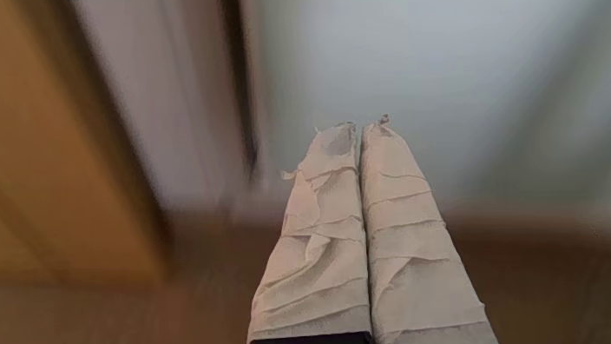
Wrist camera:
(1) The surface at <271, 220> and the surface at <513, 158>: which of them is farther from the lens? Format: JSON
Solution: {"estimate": "surface at <271, 220>"}
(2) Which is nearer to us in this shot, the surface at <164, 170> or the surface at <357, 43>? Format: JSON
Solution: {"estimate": "surface at <357, 43>"}
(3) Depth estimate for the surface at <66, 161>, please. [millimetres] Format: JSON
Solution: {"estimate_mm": 563}
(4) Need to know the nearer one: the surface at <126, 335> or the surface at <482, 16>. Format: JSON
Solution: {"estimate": "surface at <482, 16>"}
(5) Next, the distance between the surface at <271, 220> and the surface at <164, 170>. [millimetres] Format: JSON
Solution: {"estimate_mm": 225}
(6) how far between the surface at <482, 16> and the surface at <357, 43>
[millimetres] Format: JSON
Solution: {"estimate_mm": 134}
